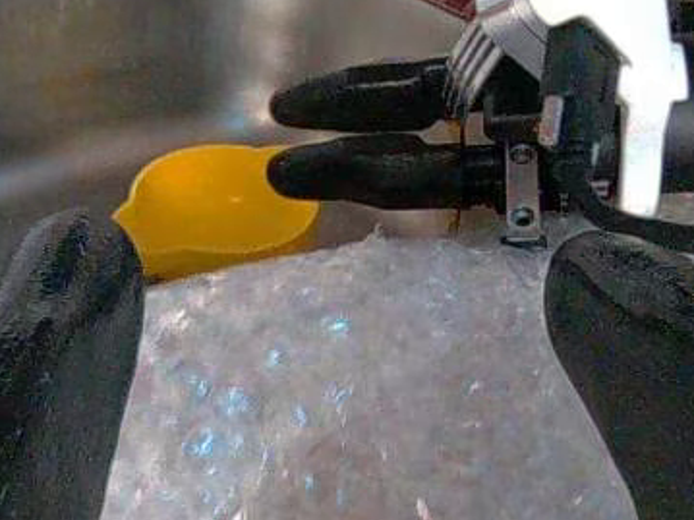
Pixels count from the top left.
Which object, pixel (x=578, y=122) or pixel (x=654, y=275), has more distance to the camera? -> Pixel (x=578, y=122).
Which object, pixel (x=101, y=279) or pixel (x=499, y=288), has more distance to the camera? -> Pixel (x=499, y=288).
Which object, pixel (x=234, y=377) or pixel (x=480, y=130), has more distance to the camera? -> Pixel (x=480, y=130).
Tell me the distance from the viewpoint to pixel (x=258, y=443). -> That's 13.5 cm.
